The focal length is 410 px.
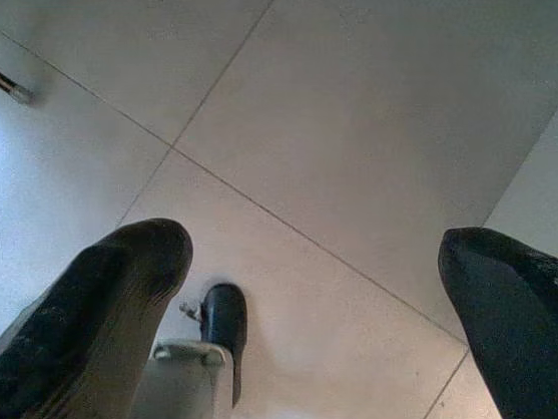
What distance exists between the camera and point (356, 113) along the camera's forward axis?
659mm

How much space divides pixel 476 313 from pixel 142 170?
0.621 meters

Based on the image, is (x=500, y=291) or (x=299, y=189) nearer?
(x=500, y=291)

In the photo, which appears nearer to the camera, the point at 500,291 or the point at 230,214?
the point at 500,291

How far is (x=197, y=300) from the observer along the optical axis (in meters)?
0.632

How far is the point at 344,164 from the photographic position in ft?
2.145

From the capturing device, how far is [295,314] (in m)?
0.641

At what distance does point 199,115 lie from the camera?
650 mm

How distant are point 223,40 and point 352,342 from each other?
52.6cm

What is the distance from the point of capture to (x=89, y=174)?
2.110 feet

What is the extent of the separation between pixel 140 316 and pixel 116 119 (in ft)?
2.091

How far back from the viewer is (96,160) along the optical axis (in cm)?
64.4

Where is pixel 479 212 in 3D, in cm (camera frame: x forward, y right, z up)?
(64.4, 31.7, -0.4)

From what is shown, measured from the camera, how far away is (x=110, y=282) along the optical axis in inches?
2.61

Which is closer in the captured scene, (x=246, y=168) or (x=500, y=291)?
(x=500, y=291)

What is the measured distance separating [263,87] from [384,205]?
272 mm

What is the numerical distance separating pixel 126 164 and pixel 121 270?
619 millimetres

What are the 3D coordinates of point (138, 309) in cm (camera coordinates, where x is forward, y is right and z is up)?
(7.5, -2.6, -1.9)

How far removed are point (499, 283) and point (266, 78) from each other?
62.5 cm

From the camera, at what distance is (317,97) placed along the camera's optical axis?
0.658 meters

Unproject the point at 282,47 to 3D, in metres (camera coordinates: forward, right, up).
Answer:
(0.660, 0.004, 0.263)
